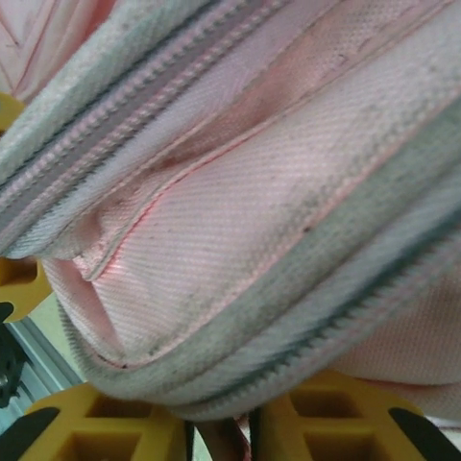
For alignment with the bag at (203, 245), how should the TCP move across and up or down in its own frame?
=> left: 0.1 inches / up: 1.9 inches
